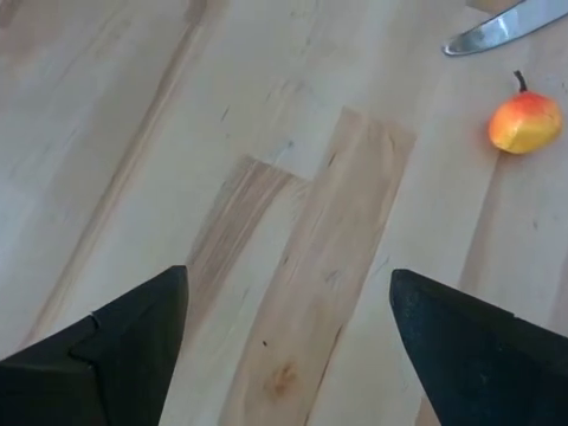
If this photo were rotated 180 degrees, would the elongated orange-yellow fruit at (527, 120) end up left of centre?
Yes

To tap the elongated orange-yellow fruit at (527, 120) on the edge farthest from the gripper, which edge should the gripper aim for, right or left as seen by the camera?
Right

